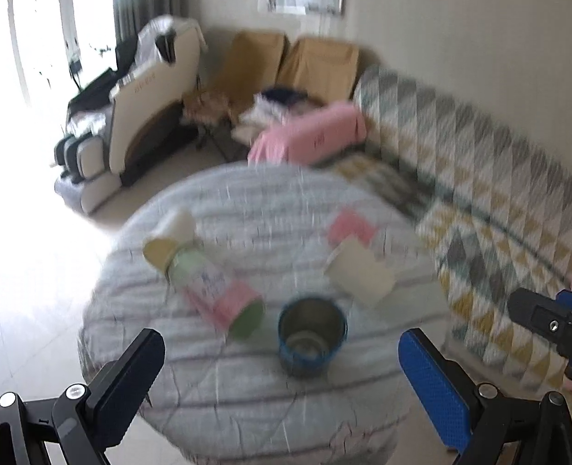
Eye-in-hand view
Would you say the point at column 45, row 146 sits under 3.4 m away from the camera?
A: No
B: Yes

B

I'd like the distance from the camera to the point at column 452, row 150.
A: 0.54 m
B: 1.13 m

B

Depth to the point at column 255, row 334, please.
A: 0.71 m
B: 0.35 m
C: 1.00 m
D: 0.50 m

B

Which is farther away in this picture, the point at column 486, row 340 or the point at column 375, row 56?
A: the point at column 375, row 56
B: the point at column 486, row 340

A

